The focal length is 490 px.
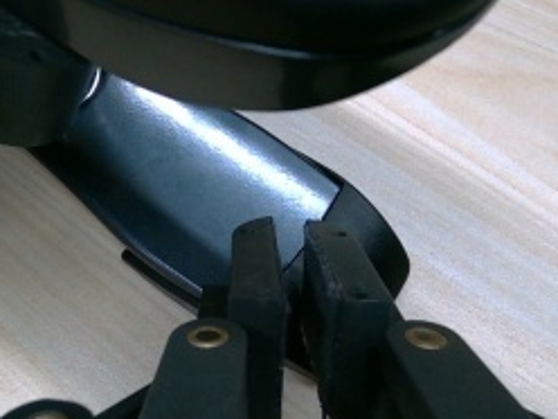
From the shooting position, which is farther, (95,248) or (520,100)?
(520,100)

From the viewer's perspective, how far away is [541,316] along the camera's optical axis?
12.5 centimetres

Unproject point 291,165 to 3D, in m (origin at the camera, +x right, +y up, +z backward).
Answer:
(0.003, 0.011, -0.125)

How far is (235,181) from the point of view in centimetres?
12.2

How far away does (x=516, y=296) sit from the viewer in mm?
128

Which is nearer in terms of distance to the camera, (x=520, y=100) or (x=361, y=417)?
(x=361, y=417)

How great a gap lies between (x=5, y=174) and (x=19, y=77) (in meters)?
0.055

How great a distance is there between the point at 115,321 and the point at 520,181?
117 mm

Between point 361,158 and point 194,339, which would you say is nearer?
point 194,339

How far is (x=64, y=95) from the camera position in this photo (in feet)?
0.332

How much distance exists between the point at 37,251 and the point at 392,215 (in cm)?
9.8

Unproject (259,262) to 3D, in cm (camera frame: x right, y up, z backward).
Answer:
(-0.3, -0.9, -8.2)

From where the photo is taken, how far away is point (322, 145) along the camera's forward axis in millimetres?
146

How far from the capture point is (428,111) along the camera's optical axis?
0.151m

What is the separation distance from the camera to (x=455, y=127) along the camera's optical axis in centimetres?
14.9

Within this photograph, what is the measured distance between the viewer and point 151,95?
134 mm

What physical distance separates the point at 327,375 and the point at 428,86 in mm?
109
